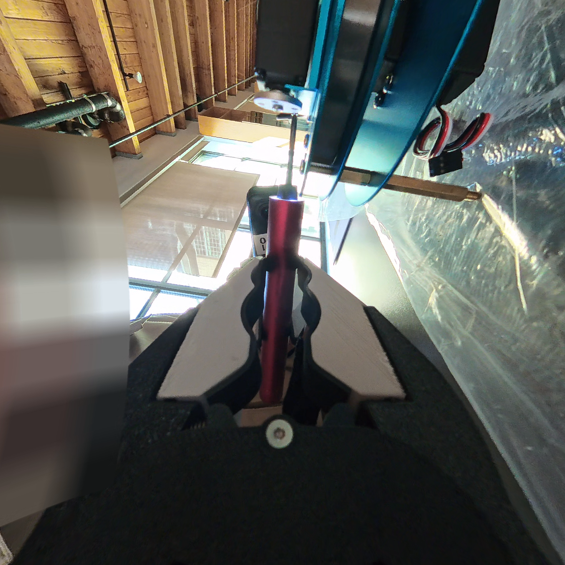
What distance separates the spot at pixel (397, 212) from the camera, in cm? 17.1 cm
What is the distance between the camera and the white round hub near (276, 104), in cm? 9.3 cm
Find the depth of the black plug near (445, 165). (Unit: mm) 91 mm
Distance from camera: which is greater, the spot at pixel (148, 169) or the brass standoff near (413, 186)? The spot at pixel (148, 169)
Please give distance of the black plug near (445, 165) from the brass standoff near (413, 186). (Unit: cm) 1.8 cm
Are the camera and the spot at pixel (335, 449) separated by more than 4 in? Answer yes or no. No
